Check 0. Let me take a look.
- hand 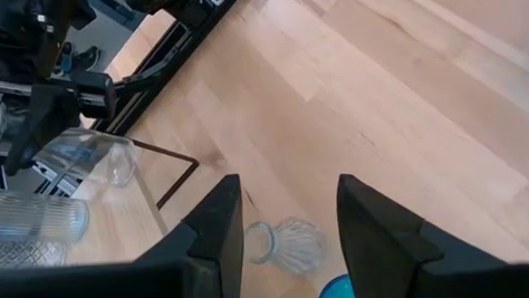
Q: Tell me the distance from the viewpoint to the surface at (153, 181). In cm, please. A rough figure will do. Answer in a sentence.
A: The distance between the lens and the surface at (153, 181) is 61 centimetres.
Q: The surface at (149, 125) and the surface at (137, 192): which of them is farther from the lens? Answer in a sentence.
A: Out of the surface at (149, 125) and the surface at (137, 192), the one further from the camera is the surface at (149, 125).
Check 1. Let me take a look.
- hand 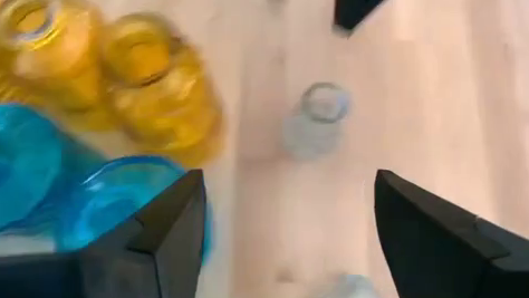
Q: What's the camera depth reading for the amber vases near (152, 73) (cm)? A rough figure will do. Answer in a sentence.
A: The camera depth at the amber vases near (152, 73) is 16 centimetres.
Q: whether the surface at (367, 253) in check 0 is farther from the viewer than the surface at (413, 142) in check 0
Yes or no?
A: no
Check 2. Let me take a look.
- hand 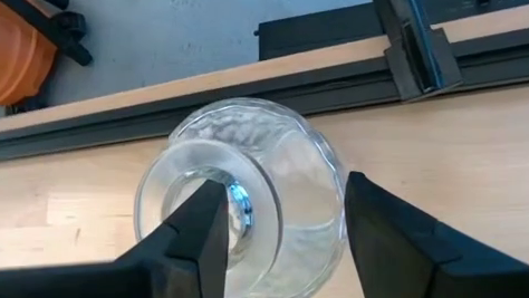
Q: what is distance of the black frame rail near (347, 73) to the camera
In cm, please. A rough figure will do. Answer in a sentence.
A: Along the camera's viewing axis, the black frame rail near (347, 73) is 18 centimetres out.
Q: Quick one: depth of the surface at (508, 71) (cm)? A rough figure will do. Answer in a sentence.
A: From the viewpoint of this photo, the surface at (508, 71) is 15 centimetres away.
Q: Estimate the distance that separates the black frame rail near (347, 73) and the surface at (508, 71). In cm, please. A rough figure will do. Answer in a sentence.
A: The vector from the black frame rail near (347, 73) to the surface at (508, 71) has a length of 7 centimetres.
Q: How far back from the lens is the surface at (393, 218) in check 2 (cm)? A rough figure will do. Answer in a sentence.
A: The surface at (393, 218) in check 2 sits 8 centimetres from the camera.
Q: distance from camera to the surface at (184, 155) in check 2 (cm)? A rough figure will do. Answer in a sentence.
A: From the look of it, the surface at (184, 155) in check 2 is 13 centimetres from the camera.
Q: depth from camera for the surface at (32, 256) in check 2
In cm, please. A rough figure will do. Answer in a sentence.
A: The surface at (32, 256) in check 2 lies at roughly 26 centimetres from the camera.
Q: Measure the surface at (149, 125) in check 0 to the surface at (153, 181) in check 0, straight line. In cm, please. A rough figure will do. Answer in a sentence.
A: Measured in 3D, the distance from the surface at (149, 125) in check 0 to the surface at (153, 181) in check 0 is 11 centimetres.
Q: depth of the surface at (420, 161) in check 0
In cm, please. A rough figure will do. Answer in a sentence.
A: In camera coordinates, the surface at (420, 161) in check 0 has a depth of 39 centimetres.
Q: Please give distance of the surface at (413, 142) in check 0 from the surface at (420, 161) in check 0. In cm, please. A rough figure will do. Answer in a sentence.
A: A straight line from the surface at (413, 142) in check 0 to the surface at (420, 161) in check 0 would be 2 centimetres long.
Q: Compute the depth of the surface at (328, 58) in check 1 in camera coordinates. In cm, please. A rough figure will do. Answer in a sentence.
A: Measured from the camera, the surface at (328, 58) in check 1 is 45 centimetres away.
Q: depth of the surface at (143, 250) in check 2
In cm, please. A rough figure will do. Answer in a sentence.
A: The estimated depth of the surface at (143, 250) in check 2 from the camera is 7 centimetres.
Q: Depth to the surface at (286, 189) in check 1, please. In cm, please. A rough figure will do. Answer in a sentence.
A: The surface at (286, 189) in check 1 appears at a camera distance of 40 centimetres.
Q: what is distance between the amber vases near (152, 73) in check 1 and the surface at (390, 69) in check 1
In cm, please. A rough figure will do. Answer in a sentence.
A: A straight line from the amber vases near (152, 73) in check 1 to the surface at (390, 69) in check 1 would be 35 centimetres long.
